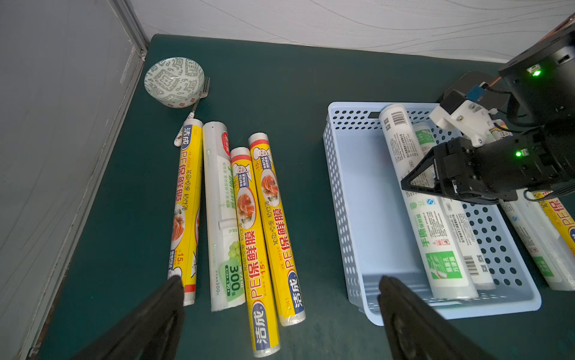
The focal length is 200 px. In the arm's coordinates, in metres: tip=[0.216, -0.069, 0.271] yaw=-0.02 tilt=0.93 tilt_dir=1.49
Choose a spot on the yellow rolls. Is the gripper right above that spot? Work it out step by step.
Yellow rolls: pixel (273, 230)
Going straight down, the gripper lands at: (272, 283)
Offset right in the image ≈ 0.000 m
Offset up in the image ≈ 0.072 m
Image right, in the arm's axes = (cos(yaw), sin(yaw)) = (cos(-0.02), sin(-0.02)) = (1.000, -0.020)
Image up, in the arm's axes = (-sin(yaw), cos(yaw)) = (0.020, 1.000)
Move = offset right * image right + offset up * image up = 0.000 * (1.000, -0.020) + 0.072 * (0.020, 1.000) = (0.001, 0.072) m
Target = tip + move = (0.216, -0.069) + (0.001, 0.072) = (0.217, 0.003) m
Distance to move = sqrt(0.001^2 + 0.072^2) = 0.072 m
Lined up (within 0.02 m)? 0.072 >= 0.02, so no
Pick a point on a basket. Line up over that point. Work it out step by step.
Basket: pixel (345, 203)
Going straight down, the gripper lands at: (272, 283)
Offset right in the image ≈ 0.107 m
Offset up in the image ≈ 0.102 m
Image right, in the arm's axes = (cos(yaw), sin(yaw)) = (cos(-0.02), sin(-0.02)) = (1.000, -0.020)
Image up, in the arm's axes = (-sin(yaw), cos(yaw)) = (0.020, 1.000)
Move = offset right * image right + offset up * image up = 0.107 * (1.000, -0.020) + 0.102 * (0.020, 1.000) = (0.109, 0.100) m
Target = tip + move = (0.216, -0.069) + (0.109, 0.100) = (0.325, 0.031) m
Distance to move = sqrt(0.109^2 + 0.100^2) = 0.148 m
Lined up already (within 0.02 m)? 0.148 >= 0.02, so no
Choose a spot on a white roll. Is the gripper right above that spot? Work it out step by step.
White roll: pixel (436, 230)
Going straight down, the gripper lands at: (272, 283)
Offset right in the image ≈ 0.250 m
Offset up in the image ≈ 0.068 m
Image right, in the arm's axes = (cos(yaw), sin(yaw)) = (cos(-0.02), sin(-0.02)) = (1.000, -0.020)
Image up, in the arm's axes = (-sin(yaw), cos(yaw)) = (0.020, 1.000)
Move = offset right * image right + offset up * image up = 0.250 * (1.000, -0.020) + 0.068 * (0.020, 1.000) = (0.251, 0.063) m
Target = tip + move = (0.216, -0.069) + (0.251, 0.063) = (0.467, -0.006) m
Distance to move = sqrt(0.251^2 + 0.063^2) = 0.259 m
Lined up (within 0.02 m)? 0.259 >= 0.02, so no
